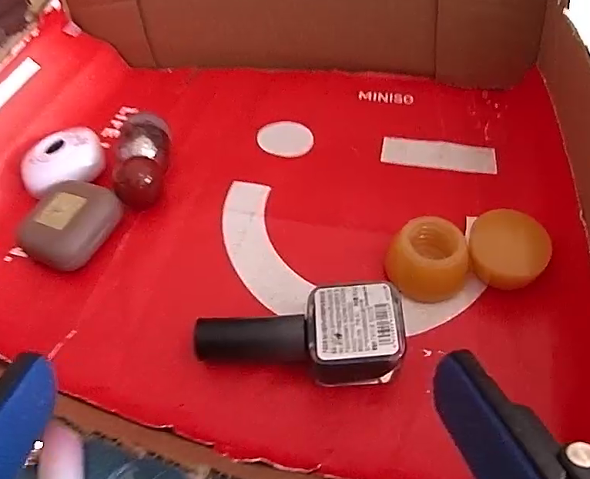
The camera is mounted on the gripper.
Q: How far into the scene is the black nail polish bottle at 320,333, counting from the camera? No need to be exact. Reply in plain English.
A: Approximately 164 millimeters.
Q: How far into the scene is the point at 32,336, counting from the camera? No need to be exact. Reply in plain English.
A: Approximately 187 millimeters.
Q: How far into the scene is the orange jar at 427,259, counting from the camera? No need to be exact. Reply in plain English.
A: Approximately 183 millimeters.
Q: How far into the scene is the point at 165,293, counting from the camera? No need to be exact. Reply in plain English.
A: Approximately 201 millimeters.
Q: How far into the scene is the point at 57,95, counting from the camera? No need to be exact. Reply in plain English.
A: Approximately 293 millimeters.
Q: How far into the scene is the point at 341,255, counting from the camera? No need to be exact. Reply in plain English.
A: Approximately 211 millimeters.
Q: How far into the scene is the point at 253,252, counting from the camera? No need to be exact. Reply in plain English.
A: The point at 253,252 sits about 214 millimeters away.
Q: Need depth of the point at 18,180 from the camera. No need to be exact. Reply in plain English.
A: That's 256 millimeters.
